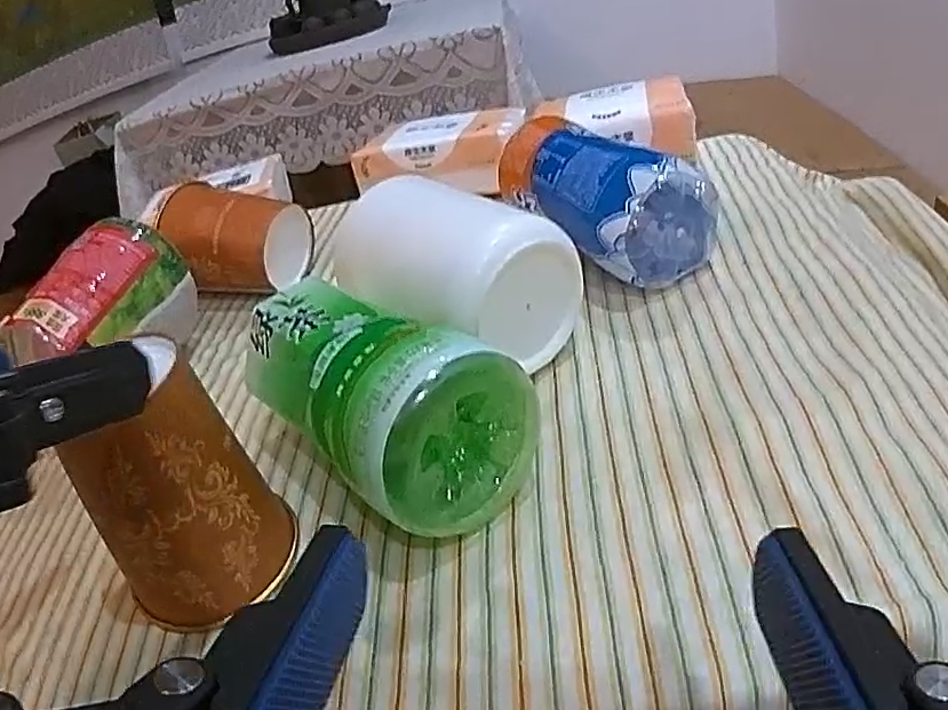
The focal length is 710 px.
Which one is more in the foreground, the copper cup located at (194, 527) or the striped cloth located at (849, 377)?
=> The copper cup.
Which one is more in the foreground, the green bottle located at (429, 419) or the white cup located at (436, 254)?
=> The green bottle.
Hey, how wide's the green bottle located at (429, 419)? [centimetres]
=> Around 5.5 cm.
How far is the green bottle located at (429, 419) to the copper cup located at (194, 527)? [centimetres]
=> Around 8.4 cm.
